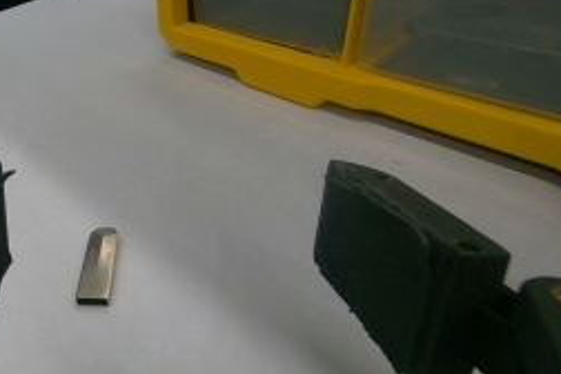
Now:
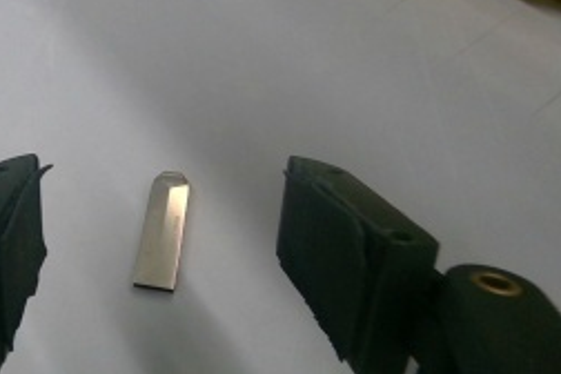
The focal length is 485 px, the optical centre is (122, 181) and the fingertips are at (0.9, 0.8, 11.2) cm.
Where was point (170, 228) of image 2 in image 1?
[104, 260]
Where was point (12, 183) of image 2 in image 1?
out of view
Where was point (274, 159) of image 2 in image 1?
[186, 223]
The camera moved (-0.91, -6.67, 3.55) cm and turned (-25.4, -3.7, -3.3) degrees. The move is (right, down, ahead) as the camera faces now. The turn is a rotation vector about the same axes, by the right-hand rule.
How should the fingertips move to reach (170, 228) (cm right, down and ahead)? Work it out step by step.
In image 1: (104, 260)
Lens distortion: small
Corrected for the turn = (104, 260) rotated by (25.4, 3.7, 3.3) degrees = (138, 40)
Parallax in y = 40 - 228 = -188 px
Pixels from centre = 40 - 181 = -141 px
Depth = (focal length * move down - pixels from centre * move ahead) / parallax = (485 * (-6.67) - (-141) * 3.55) / (-188) = (-3234.95 - (-500.55)) / (-188) = -2734.4 / (-188) = 14.5 cm
Right of the camera = (x - centre x) * depth / focal length = (170 - 122) * 14.5 / 485 = 1.4 cm
Down from the camera = (y - centre y) * depth / focal length = (228 - 181) * 14.5 / 485 = 1.4 cm
Offset = (right, down, depth) - fingertips = (1.4, 1.4, 14.5) - (0.9, 0.8, 11.2) = (0.5, 0.6, 3.3) cm
Would closing now pinch that exact spot? no
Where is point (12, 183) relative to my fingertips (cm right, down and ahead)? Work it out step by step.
In image 1: out of view, so can't triangulate
Depth by eye ≈ 9.0 cm
Right of the camera = (x - centre x) * depth / focal length = (12 - 122) * 9.0 / 485 = -2.0 cm
Down from the camera = (y - centre y) * depth / focal length = (183 - 181) * 9.0 / 485 = 0.0 cm
Offset = (right, down, depth) - fingertips = (-2.0, 0.0, 9.0) - (0.9, 0.8, 11.2) = (-2.9, -0.8, -2.2) cm
Would closing now pinch that exact spot? maybe
